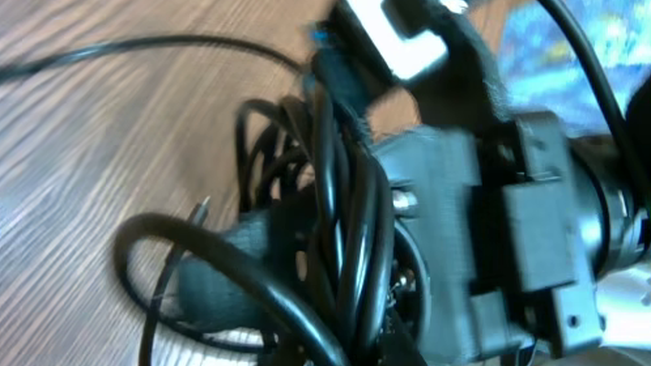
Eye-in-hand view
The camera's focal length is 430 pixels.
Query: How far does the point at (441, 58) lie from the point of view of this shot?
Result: 14.2 cm
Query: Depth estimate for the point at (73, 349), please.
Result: 25.5 cm
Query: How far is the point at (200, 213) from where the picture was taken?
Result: 31.2 cm
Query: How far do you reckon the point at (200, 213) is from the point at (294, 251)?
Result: 20.9 cm
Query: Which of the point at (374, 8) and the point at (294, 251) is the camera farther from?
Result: the point at (374, 8)
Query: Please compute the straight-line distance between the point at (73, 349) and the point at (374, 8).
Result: 24.9 cm
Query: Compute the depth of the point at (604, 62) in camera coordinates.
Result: 72.0 cm
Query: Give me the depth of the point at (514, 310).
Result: 11.3 cm
